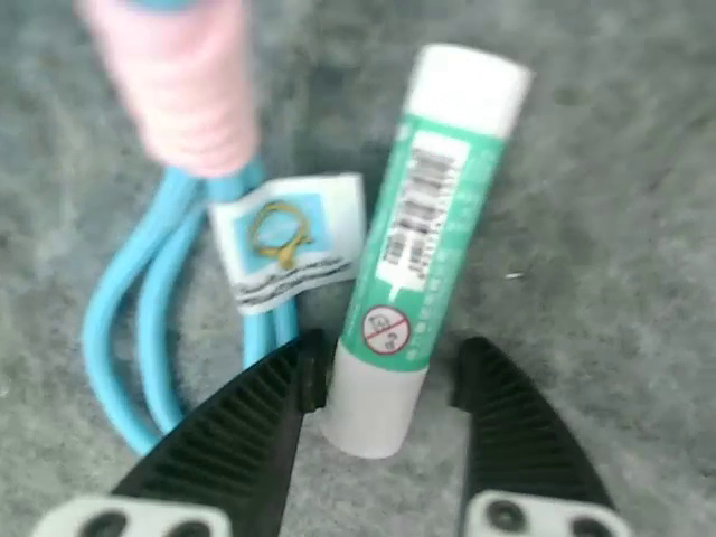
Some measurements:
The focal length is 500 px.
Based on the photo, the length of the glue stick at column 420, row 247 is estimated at 3.4 inches.
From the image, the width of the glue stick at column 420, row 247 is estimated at 0.8 inches.
